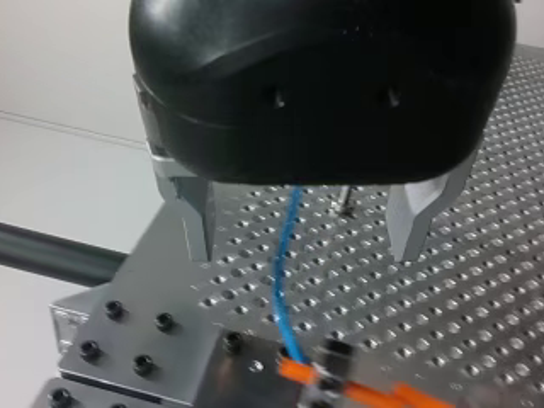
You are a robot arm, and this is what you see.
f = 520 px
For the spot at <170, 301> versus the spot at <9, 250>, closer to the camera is the spot at <170, 301>.
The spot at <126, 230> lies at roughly 1.4m from the camera.
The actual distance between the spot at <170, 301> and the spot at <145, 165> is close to 1.4m.
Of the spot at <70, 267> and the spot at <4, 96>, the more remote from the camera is the spot at <4, 96>.
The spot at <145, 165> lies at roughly 1.6m from the camera.
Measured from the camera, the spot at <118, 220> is 1.4m away.
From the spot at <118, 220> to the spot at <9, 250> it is 1.1m.
